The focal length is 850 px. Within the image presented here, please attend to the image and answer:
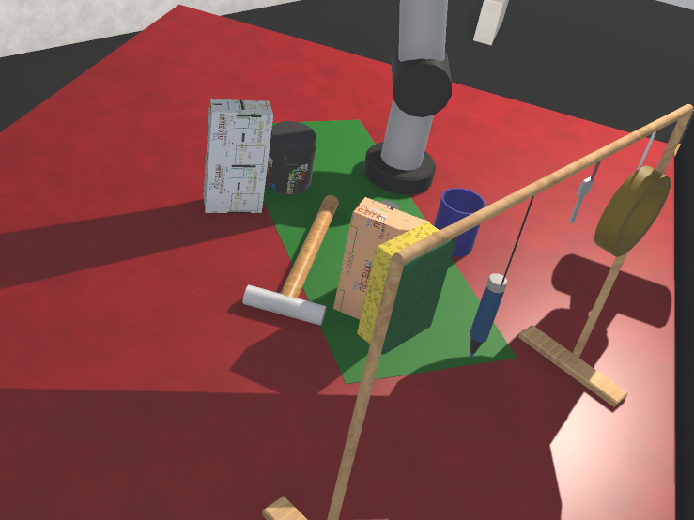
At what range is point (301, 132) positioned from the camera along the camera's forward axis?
1351mm

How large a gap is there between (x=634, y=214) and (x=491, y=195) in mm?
513

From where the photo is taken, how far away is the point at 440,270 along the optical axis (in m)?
0.695

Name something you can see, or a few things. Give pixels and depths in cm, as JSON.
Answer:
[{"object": "box", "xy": [237, 156], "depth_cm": 125.6}, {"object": "hammer", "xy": [298, 275], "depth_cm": 118.9}, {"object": "marker", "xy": [486, 311], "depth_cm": 83.2}, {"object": "jar", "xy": [290, 158], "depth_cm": 133.1}]

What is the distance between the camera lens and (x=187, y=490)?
920 millimetres

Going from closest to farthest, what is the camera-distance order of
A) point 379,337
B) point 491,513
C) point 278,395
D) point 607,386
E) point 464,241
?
point 379,337 → point 491,513 → point 278,395 → point 607,386 → point 464,241

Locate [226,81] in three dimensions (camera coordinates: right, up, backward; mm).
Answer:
(-234, 348, -1652)

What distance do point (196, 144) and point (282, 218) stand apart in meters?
0.243

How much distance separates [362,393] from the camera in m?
0.717

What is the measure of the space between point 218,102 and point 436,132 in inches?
21.07

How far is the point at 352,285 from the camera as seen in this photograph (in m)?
1.147

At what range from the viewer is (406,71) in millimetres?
1304

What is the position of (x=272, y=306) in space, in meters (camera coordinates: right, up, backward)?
(-0.100, -0.062, -1.144)

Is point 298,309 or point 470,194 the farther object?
point 470,194

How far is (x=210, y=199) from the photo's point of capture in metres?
1.296

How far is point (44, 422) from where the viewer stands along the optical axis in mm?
959

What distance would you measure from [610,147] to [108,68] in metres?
1.100

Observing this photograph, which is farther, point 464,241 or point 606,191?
point 606,191
